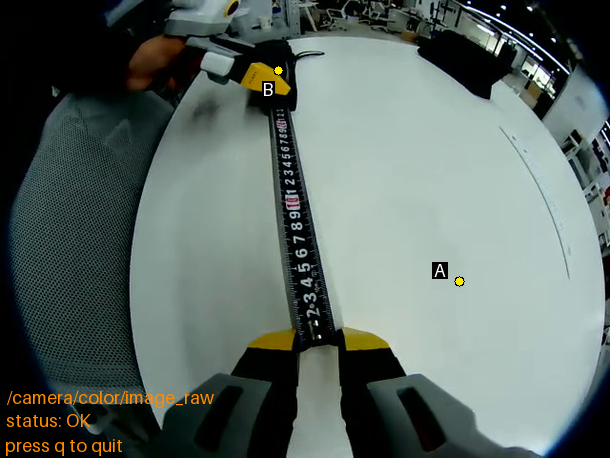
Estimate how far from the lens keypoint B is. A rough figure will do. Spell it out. six inches
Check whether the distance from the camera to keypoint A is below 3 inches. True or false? false
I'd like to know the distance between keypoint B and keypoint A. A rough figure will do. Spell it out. eleven inches
